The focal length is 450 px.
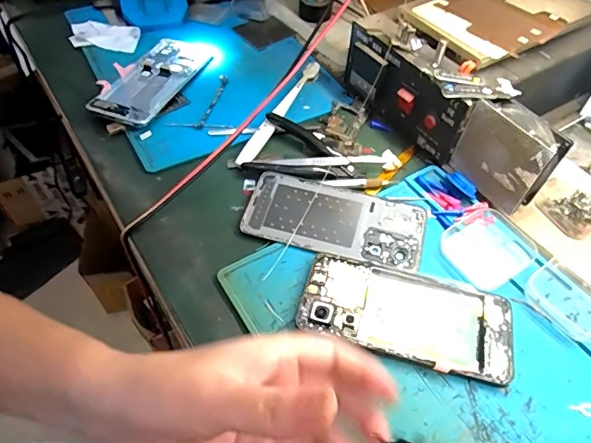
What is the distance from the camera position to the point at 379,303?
352 millimetres

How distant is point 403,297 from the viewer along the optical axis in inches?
14.04

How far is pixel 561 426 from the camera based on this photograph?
30.5 centimetres

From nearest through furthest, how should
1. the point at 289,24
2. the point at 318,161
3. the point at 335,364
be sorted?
the point at 335,364
the point at 318,161
the point at 289,24

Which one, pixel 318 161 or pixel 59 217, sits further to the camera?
pixel 59 217

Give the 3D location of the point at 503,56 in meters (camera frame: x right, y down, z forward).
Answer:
(0.188, -0.149, 0.405)

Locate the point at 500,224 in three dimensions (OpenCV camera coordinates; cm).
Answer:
(18.5, 0.3, 40.4)

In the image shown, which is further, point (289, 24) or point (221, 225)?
point (289, 24)

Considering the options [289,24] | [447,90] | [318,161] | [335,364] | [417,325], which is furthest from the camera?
[289,24]

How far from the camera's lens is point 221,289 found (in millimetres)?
369

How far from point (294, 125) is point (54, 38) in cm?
35.2

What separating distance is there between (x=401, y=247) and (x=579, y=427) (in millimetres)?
176

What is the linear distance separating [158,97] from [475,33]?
33.3 centimetres

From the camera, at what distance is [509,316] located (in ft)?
1.146

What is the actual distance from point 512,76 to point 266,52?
0.297 meters

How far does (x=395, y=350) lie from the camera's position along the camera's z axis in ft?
1.077

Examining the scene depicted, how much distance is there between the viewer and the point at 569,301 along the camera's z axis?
360 millimetres

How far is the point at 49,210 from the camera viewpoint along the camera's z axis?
49.48 inches

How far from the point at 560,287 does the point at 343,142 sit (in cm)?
24.2

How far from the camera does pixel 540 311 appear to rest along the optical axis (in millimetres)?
357

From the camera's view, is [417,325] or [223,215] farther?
[223,215]

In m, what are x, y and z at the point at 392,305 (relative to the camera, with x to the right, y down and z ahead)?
(0.076, 0.066, 0.352)

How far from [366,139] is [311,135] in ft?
0.194
